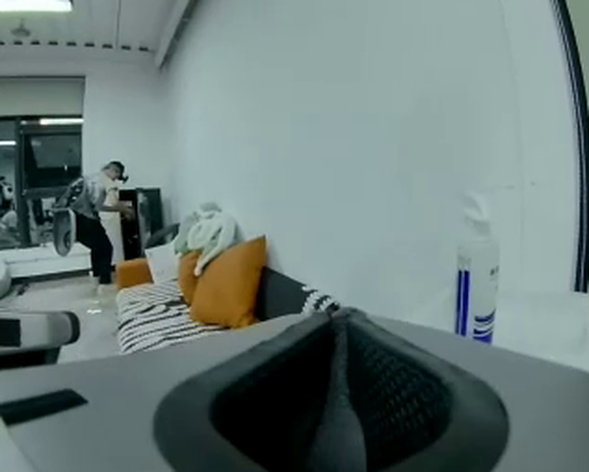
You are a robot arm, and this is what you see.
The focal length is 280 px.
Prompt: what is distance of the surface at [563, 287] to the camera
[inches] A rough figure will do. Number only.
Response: 14

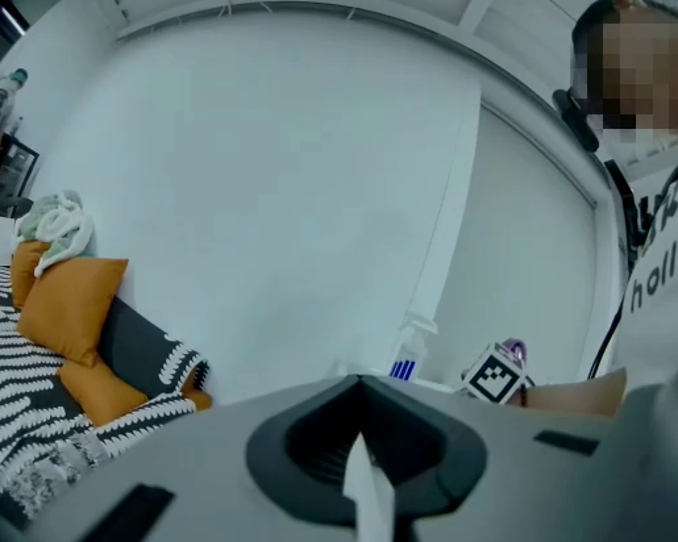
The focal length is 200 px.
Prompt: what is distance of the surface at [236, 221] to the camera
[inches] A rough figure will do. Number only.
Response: 24

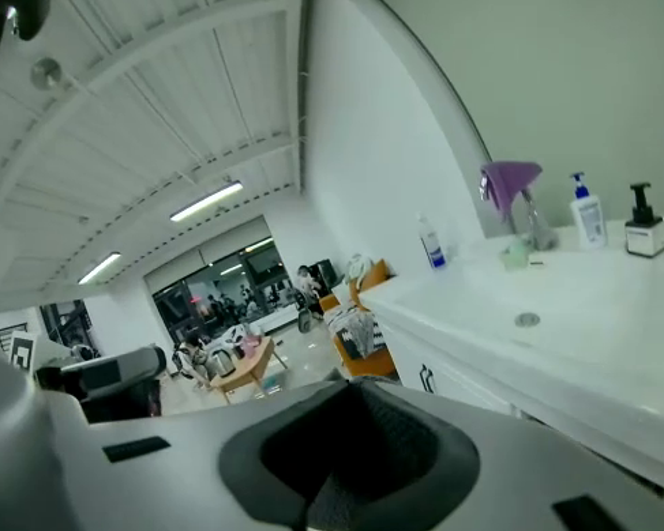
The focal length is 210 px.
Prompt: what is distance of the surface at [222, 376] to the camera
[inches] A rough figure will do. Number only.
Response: 60

